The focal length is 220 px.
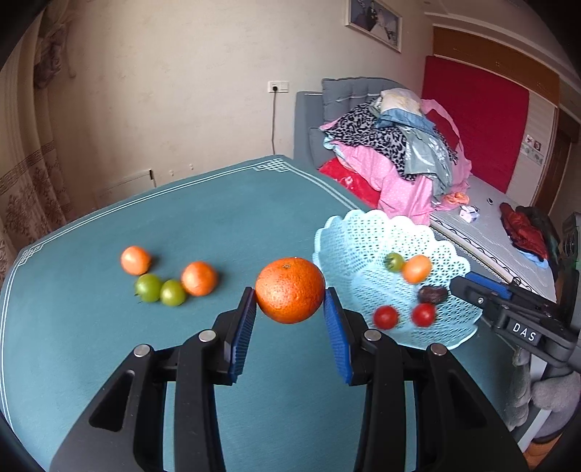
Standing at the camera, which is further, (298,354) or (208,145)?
(208,145)

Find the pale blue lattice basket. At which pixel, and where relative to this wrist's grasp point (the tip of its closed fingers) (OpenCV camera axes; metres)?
(349, 232), offset (0.081, -0.042, 0.163)

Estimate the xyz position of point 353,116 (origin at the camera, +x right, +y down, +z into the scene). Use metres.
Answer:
(0.489, -0.920, 1.459)

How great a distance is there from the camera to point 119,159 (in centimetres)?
99.1

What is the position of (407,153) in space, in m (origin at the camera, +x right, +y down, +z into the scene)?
(0.640, -0.460, 1.023)

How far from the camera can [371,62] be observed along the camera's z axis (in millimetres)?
1700

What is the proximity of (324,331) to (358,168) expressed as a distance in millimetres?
1367

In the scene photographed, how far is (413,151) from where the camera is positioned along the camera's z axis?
3.331 feet

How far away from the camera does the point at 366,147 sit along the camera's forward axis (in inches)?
50.52

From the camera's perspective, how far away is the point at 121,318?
0.649ft

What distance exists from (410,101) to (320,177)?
4.887 ft

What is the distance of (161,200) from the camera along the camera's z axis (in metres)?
0.395

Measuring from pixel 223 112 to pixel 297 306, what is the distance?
1.507 m

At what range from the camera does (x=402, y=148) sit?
1.075 meters

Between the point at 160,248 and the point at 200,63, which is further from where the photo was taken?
the point at 200,63

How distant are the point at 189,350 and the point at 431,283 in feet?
0.984

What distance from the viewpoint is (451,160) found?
1.179 meters

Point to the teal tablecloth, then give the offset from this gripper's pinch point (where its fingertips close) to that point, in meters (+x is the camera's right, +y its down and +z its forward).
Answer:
(218, 218), offset (-0.117, -0.068, 0.229)
